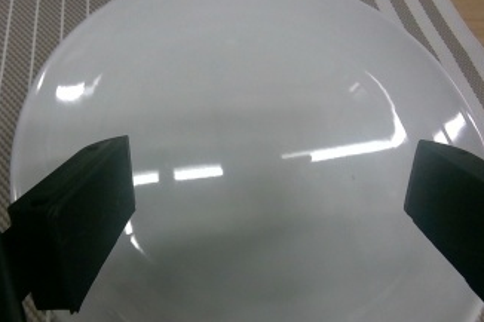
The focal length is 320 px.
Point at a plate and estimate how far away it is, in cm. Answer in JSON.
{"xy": [273, 95], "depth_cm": 16.4}
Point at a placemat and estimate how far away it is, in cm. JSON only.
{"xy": [23, 6], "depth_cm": 17.3}
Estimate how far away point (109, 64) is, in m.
0.150
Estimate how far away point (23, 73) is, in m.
0.155
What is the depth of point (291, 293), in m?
0.125
